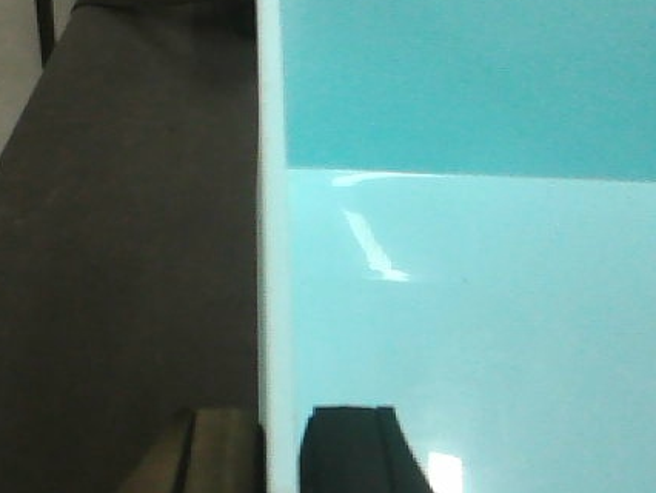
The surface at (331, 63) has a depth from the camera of 22.7 cm.
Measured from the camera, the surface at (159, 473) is 8.6 cm away.
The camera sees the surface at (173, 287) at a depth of 58.0 cm.
